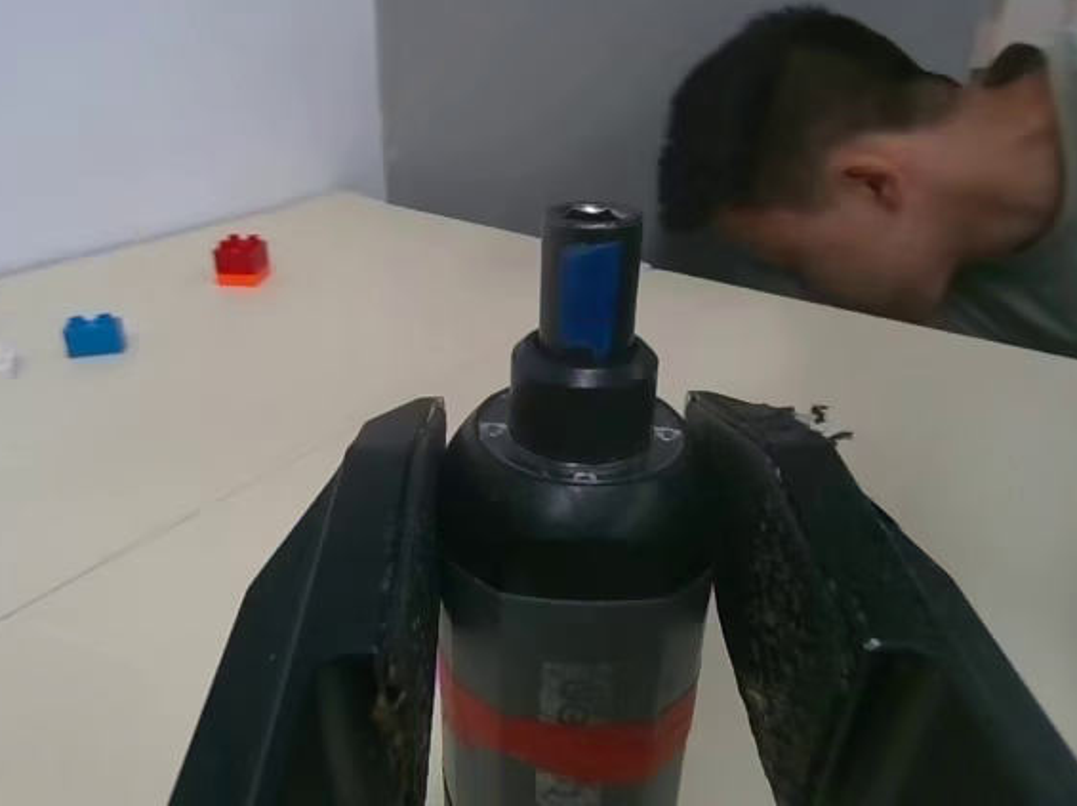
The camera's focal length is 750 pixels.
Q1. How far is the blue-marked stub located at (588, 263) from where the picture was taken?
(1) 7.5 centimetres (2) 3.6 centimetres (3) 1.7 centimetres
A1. (1) 7.5 centimetres

